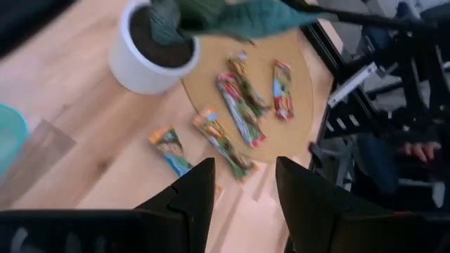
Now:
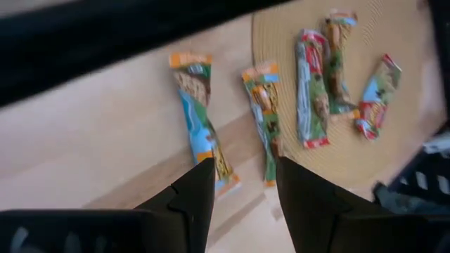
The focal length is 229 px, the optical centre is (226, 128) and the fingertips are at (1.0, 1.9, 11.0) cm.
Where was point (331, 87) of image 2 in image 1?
[250, 101]
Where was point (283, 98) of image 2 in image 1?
[225, 123]
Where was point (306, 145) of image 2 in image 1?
[252, 145]
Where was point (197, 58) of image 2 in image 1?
[164, 130]
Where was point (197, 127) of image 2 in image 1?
[184, 170]
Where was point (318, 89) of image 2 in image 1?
[243, 107]
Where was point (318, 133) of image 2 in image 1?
[256, 134]
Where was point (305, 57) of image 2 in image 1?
[226, 91]
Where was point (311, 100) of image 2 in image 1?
[242, 115]
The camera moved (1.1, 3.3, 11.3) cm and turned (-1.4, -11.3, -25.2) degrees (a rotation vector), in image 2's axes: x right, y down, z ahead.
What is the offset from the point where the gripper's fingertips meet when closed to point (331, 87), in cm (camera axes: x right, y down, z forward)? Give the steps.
Same point in image 1: (250, 101)
Lens distortion: small
Corrected for the turn = (250, 101) rotated by (1.4, 11.3, 25.2) degrees = (307, 118)
Disparity in y = 118 - 87 = 31 px
Pixels from centre = 118 - 128 = -10 px
Depth = (focal length * move down - pixels from centre * move ahead) / disparity = (229 * 3.3 - (-10) * 11.3) / 31 = (755.7 - (-113)) / 31 = 868.7 / 31 = 28.0 cm
Right of the camera ~ 13.0 cm
Down from the camera ~ -5.1 cm
Offset = (right, down, depth) - fingertips = (13.0, -5.1, 28.0) - (1.0, 1.9, 11.0) = (12.0, -7.0, 17.0) cm
Between the fingers? no
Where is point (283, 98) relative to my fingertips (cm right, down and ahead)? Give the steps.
Same point in image 1: (225, 123)
Lens distortion: small
Corrected for the turn = (225, 123) rotated by (1.4, 11.3, 25.2) degrees = (273, 127)
Disparity in y = 127 - 98 = 29 px
Pixels from centre = 127 - 128 = -1 px
Depth = (focal length * move down - pixels from centre * move ahead) / disparity = (229 * 3.3 - (-1) * 11.3) / 29 = (755.7 - (-11.3)) / 29 = 767 / 29 = 26.4 cm
Right of the camera = (x - centre x) * depth / focal length = (283 - 226) * 26.4 / 229 = 6.6 cm
Down from the camera = (y - centre y) * depth / focal length = (98 - 128) * 26.4 / 229 = -3.5 cm
Offset = (right, down, depth) - fingertips = (6.6, -3.5, 26.4) - (1.0, 1.9, 11.0) = (5.6, -5.4, 15.4) cm
Between the fingers? no
